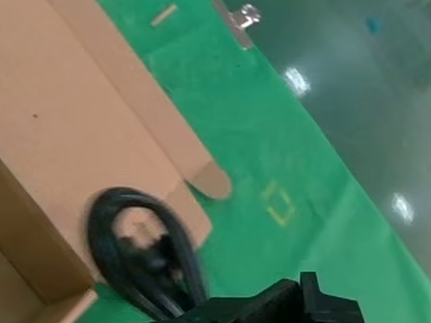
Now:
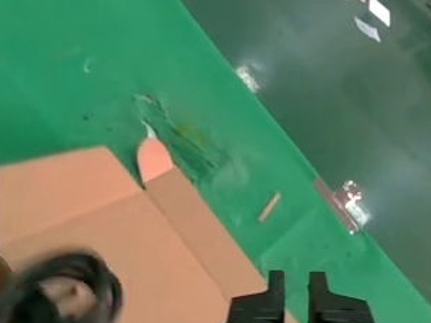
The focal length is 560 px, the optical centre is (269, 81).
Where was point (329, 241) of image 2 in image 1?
[220, 52]
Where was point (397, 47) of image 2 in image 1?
out of view
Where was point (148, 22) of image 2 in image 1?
out of view
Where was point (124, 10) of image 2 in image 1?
out of view
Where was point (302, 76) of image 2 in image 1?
out of view
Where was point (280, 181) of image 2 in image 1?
out of view
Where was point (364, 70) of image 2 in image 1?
out of view
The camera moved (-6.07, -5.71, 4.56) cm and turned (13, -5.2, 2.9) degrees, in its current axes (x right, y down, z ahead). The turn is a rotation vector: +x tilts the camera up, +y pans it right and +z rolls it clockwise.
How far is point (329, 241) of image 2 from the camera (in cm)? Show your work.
Match in image 1: (220, 52)
Lens distortion: small
Without the rotation = (220, 52) rotated by (-13, 5.2, -2.9) degrees = (273, 181)
Disparity in y = 181 - 241 = -60 px
Pixels from centre = 181 - 81 = 100 px
Depth = (focal length × move down - pixels from centre × move ahead) / disparity = (560 × (-5.71) - 100 × 4.56) / (-60) = (-3197.6 - 456) / (-60) = -3653.6 / (-60) = 60.9 cm
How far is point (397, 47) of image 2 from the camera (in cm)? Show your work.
Match in image 1: out of view, so can't triangulate
Estimated depth ≈ 371.7 cm
